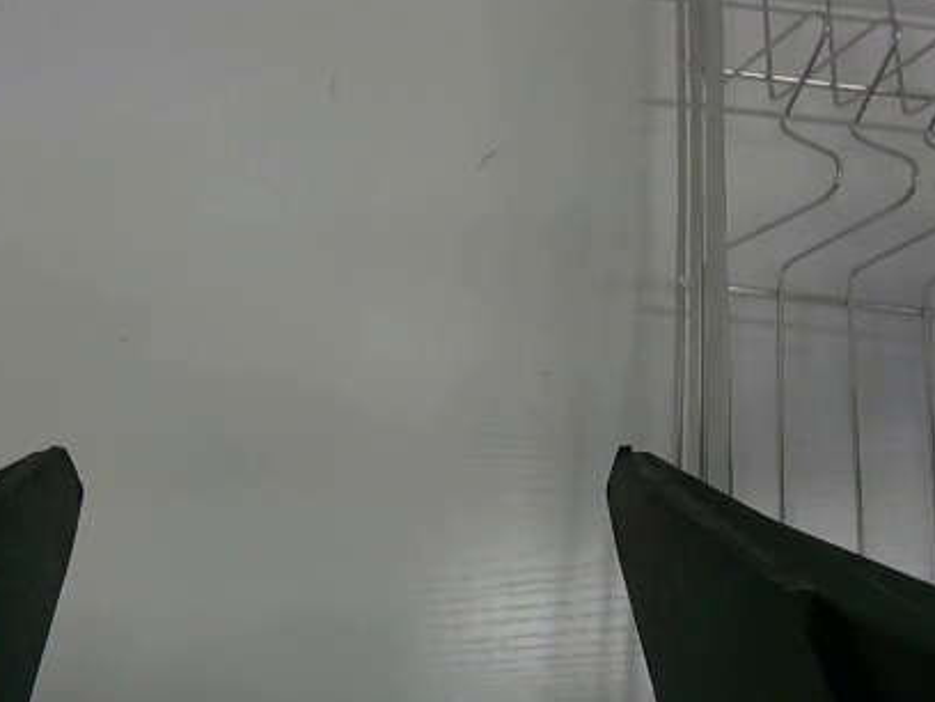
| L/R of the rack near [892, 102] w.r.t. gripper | right |
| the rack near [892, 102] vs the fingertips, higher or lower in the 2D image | higher |
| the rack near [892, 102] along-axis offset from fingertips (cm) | 28.9 |
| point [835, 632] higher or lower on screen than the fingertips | lower |
